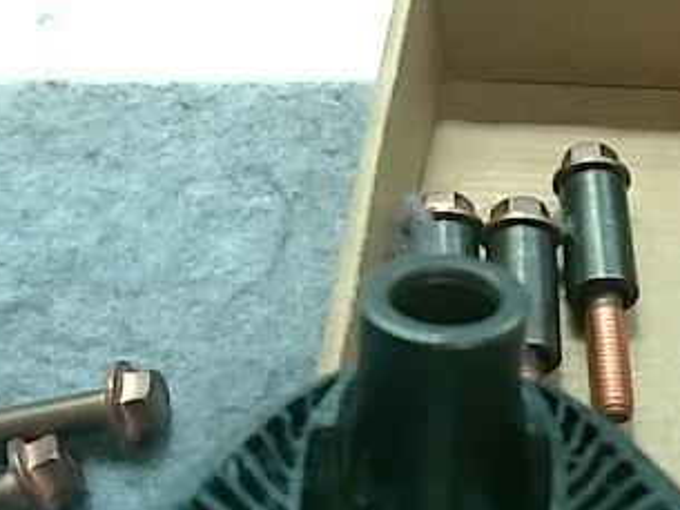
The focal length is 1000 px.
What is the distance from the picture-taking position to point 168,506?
0.097m

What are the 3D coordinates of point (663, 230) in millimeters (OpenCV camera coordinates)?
(85, -6, 257)

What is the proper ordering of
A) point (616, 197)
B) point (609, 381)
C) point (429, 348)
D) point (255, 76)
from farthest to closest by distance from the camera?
point (255, 76) > point (616, 197) > point (609, 381) > point (429, 348)

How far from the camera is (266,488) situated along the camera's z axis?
100 mm

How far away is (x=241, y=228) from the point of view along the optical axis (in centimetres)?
27.7

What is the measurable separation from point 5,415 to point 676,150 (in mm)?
183

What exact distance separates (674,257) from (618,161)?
0.095ft

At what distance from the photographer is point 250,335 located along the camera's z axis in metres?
0.257

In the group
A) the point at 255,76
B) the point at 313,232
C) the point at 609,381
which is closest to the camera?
the point at 609,381

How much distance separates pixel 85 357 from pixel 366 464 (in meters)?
0.164

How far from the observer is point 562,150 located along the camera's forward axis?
277mm

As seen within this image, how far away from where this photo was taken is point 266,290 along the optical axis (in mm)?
264

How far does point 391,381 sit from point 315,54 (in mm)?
225

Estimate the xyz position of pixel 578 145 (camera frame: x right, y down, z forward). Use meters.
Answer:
(0.062, -0.029, 0.256)

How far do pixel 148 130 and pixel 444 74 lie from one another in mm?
88

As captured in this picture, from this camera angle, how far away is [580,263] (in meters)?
0.237

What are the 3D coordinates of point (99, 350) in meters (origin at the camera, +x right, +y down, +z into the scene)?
(-0.058, 0.023, 0.261)

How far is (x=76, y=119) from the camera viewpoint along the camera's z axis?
309mm

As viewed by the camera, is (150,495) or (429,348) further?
(150,495)

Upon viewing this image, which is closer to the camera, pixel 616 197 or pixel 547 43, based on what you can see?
pixel 616 197

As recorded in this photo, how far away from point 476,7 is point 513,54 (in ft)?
0.066

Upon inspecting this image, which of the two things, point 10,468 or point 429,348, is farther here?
point 10,468

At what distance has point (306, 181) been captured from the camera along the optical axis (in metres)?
0.284
